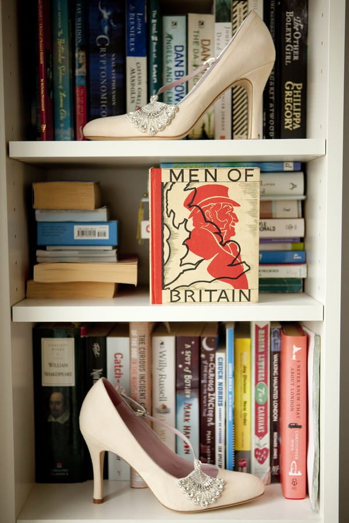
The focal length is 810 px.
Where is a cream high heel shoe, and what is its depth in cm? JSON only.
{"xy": [209, 88], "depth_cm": 94.4}
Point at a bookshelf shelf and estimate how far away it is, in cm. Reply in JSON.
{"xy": [164, 152], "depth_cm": 91.8}
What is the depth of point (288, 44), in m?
0.987
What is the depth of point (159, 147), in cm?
91.9
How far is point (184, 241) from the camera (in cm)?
94.0
